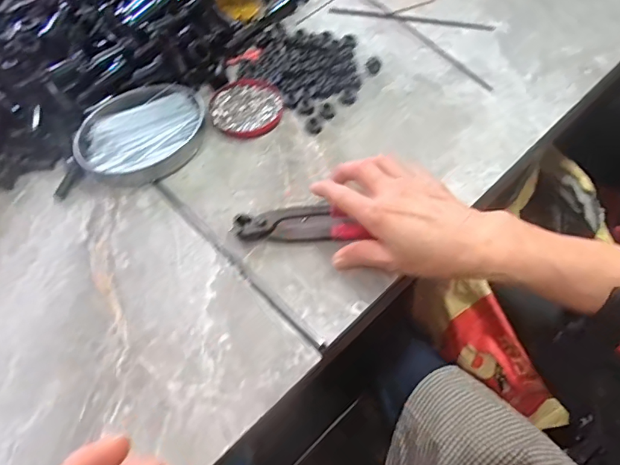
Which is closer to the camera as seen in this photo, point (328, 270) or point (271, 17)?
point (328, 270)

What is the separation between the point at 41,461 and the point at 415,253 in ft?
1.036

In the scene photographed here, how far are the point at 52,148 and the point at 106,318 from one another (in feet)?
0.697

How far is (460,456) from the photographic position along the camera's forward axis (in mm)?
532

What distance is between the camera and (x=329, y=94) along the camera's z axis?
0.527 m

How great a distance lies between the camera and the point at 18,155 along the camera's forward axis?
479mm

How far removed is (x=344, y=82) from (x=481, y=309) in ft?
1.124

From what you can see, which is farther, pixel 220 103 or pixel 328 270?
pixel 220 103

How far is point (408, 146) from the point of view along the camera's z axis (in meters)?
0.491

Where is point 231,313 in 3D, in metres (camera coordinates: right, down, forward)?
(-0.068, 0.070, 0.392)

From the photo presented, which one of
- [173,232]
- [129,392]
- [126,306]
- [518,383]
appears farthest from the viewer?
[518,383]

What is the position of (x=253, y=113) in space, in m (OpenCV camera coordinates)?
(-0.064, -0.135, 0.517)

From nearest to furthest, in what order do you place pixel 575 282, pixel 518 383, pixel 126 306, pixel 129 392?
pixel 575 282 < pixel 129 392 < pixel 126 306 < pixel 518 383

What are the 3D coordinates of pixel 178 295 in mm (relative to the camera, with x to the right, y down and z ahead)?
(-116, 55, 403)

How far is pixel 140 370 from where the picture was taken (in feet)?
1.211

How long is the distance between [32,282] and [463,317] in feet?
1.679

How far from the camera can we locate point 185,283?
1.342 ft

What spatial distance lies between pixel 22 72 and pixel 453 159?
47.2cm

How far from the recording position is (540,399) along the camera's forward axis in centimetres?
58.8

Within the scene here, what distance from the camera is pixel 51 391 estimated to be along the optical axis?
35.9 cm

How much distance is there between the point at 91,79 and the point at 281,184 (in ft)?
0.806

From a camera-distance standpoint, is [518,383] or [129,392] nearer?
[129,392]

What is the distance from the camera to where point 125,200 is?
45.8 centimetres
